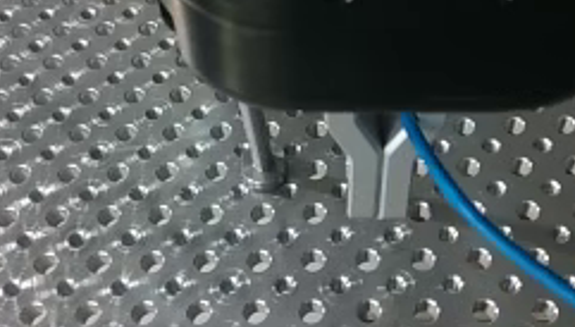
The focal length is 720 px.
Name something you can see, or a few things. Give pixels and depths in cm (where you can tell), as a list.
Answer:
- blue cable [571,294]
- thin post [263,151]: 27.2 cm

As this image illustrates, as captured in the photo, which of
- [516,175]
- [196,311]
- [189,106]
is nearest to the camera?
[196,311]

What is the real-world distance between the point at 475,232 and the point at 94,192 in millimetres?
151

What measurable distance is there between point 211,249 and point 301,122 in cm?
6.6

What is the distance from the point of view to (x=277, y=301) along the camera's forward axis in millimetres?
259

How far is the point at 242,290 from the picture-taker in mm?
263

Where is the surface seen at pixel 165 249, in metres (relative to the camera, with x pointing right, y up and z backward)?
(-0.046, -0.032, -0.275)

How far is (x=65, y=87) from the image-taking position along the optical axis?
32.6cm

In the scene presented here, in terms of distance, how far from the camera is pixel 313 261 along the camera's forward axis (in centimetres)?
26.8

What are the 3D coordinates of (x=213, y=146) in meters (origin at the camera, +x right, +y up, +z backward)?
(-0.030, 0.007, -0.299)

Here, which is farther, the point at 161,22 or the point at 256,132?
the point at 161,22

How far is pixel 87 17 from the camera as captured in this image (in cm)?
35.2

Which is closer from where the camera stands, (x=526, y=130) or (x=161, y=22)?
(x=526, y=130)

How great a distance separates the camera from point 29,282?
27.3 cm

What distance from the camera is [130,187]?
0.293 m

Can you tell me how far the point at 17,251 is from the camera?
0.281 metres

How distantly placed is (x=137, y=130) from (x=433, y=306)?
14.3 centimetres

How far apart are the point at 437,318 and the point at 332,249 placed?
46 millimetres
